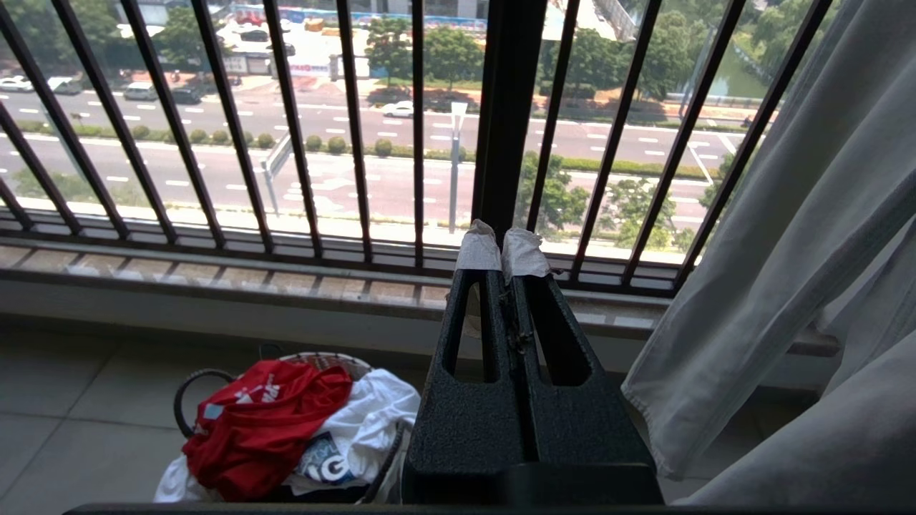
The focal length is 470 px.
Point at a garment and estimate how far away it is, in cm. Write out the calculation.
Position in the image: (262, 415)
Edge pixels: (223, 388), (302, 450)
Size in the image = √((302 − 223)² + (450 − 388)²) = 100 px
True size ≈ 17.3 cm
Distance from the camera = focal length × true size ÷ size in the image = 470 × 17.3 ÷ 100 = 81.3 cm
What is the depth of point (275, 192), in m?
1.080
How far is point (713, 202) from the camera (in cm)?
98.7
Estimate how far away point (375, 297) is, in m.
1.133
